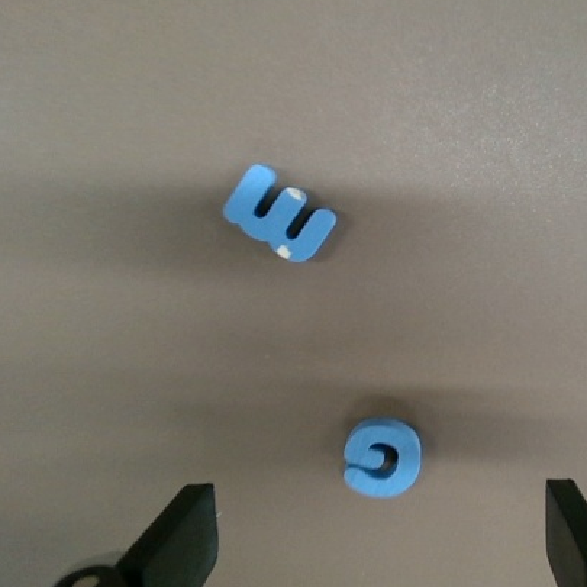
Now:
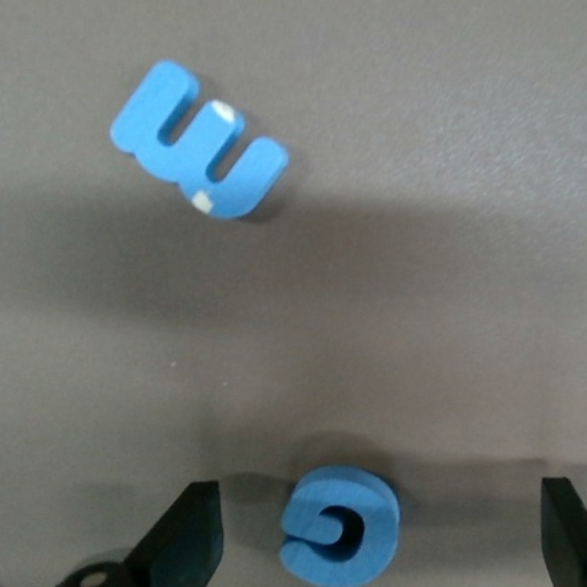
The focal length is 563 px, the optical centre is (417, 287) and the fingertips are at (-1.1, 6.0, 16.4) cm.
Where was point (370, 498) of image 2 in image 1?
[401, 437]
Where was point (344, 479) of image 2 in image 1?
[384, 425]
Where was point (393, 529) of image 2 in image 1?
[417, 457]
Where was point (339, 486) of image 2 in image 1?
[381, 430]
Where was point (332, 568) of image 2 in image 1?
[378, 484]
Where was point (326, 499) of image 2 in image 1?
[373, 439]
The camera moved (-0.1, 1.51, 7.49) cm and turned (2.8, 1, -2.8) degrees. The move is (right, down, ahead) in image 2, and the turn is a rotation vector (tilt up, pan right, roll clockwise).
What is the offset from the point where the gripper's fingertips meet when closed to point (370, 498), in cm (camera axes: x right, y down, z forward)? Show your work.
Match in image 1: (401, 437)
Lens distortion: small
Corrected for the turn = (401, 437) rotated by (-2.8, -1, 2.8) degrees = (383, 466)
Shift in y = 466 - 498 = -32 px
Pixels from centre = 466 - 287 = 179 px
Depth = (focal length × move down - pixels from centre × move ahead) / shift = (563 × 1.51 - 179 × 7.49) / (-32) = (850.13 - 1340.71) / (-32) = -490.58 / (-32) = 15.3 cm
Right of the camera = (x - centre x) × depth / focal length = (370 - 417) × 15.3 / 563 = -1.3 cm
Down from the camera = (y - centre y) × depth / focal length = (498 - 287) × 15.3 / 563 = 5.7 cm
Offset = (right, down, depth) - fingertips = (-1.3, 5.7, 15.3) - (-1.1, 6.0, 16.4) = (-0.2, -0.3, -1.1) cm
Between the fingers? yes
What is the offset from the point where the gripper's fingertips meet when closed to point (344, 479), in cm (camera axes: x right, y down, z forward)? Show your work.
Match in image 1: (384, 425)
Lens distortion: small
Corrected for the turn = (384, 425) rotated by (-2.8, -1, 2.8) degrees = (366, 453)
Shift in y = 453 - 479 = -26 px
Pixels from centre = 453 - 287 = 166 px
Depth = (focal length × move down - pixels from centre × move ahead) / shift = (563 × 1.51 - 166 × 7.49) / (-26) = (850.13 - 1243.34) / (-26) = -393.21 / (-26) = 15.1 cm
Right of the camera = (x - centre x) × depth / focal length = (344 - 417) × 15.1 / 563 = -2.0 cm
Down from the camera = (y - centre y) × depth / focal length = (479 - 287) × 15.1 / 563 = 5.1 cm
Offset = (right, down, depth) - fingertips = (-2.0, 5.1, 15.1) - (-1.1, 6.0, 16.4) = (-0.9, -0.9, -1.3) cm
Between the fingers? maybe
